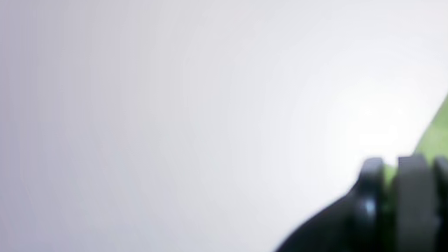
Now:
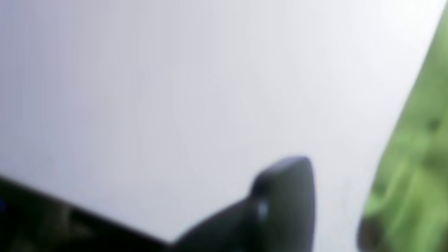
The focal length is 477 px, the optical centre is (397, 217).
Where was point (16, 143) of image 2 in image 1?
out of view
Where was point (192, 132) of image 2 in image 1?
out of view
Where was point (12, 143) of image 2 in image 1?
out of view
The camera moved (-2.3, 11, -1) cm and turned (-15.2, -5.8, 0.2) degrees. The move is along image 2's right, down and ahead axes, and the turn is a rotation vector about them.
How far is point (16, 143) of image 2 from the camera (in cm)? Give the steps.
Same point in image 1: out of view, so can't triangulate
Depth ≈ 15.4 cm
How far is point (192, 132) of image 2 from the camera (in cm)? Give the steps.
Same point in image 1: out of view, so can't triangulate
Depth ≈ 15.2 cm
